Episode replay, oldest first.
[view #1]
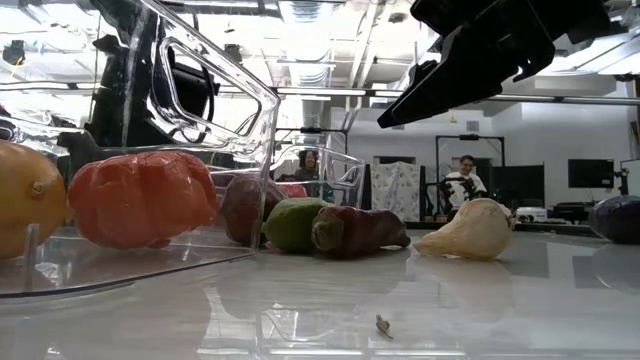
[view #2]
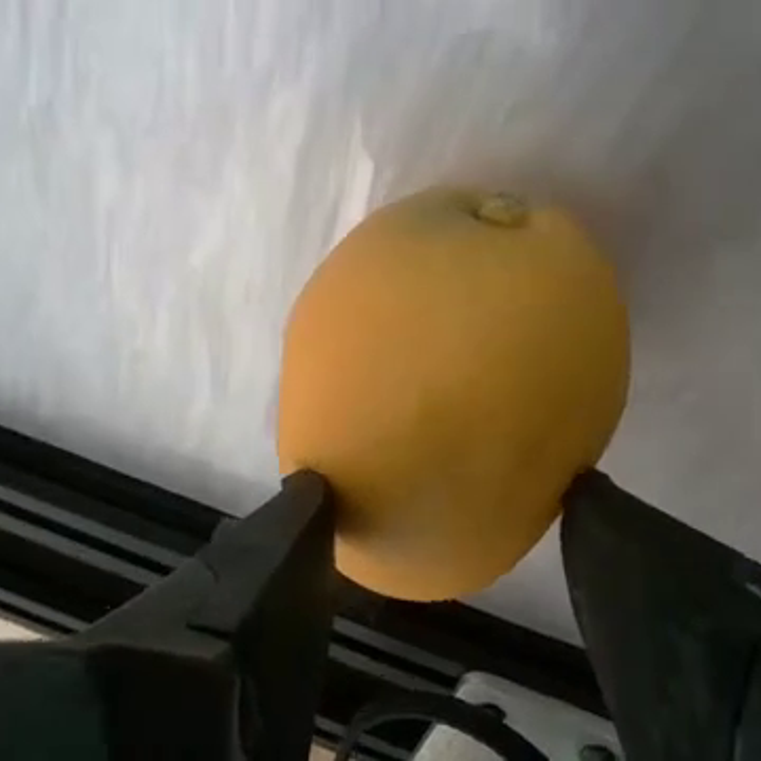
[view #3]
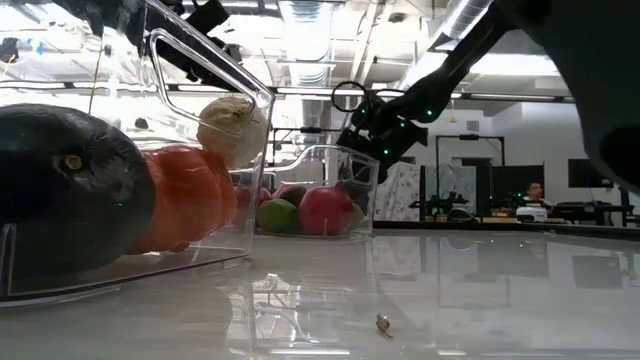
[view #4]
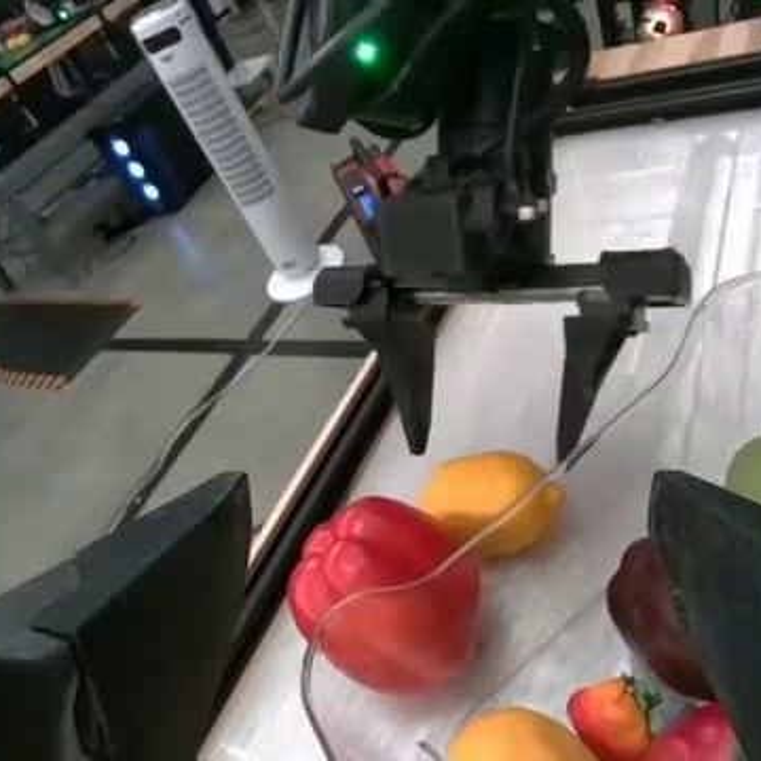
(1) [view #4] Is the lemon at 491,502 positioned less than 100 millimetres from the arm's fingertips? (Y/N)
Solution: N
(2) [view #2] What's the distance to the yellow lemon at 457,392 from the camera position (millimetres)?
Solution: 92 millimetres
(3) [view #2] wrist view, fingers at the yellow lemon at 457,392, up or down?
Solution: up
